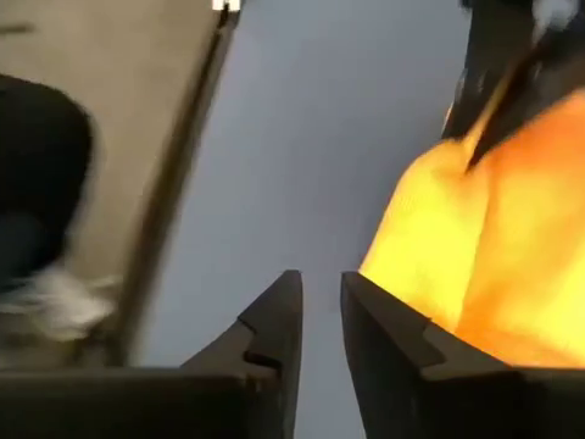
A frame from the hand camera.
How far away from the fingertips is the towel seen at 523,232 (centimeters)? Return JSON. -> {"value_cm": 14}
